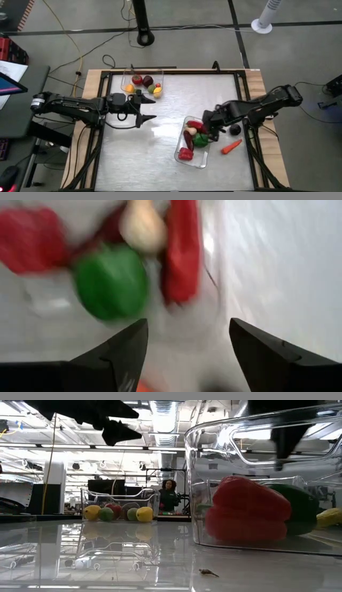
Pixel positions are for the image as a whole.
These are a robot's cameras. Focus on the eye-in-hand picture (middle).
Which way, up or down in its own camera frame, should the end effector shift to point directly at the pale bulb at pixel x=142, y=221?
1. down
2. up
2. up
After going 4.8 inches forward, am I still short of the pale bulb at pixel x=142, y=221?
1. No
2. Yes
1. No
Relative to the gripper, how far over to the left or right is the pale bulb at pixel x=142, y=221?
1. 1.5 inches to the right
2. 1.5 inches to the left
2. 1.5 inches to the left
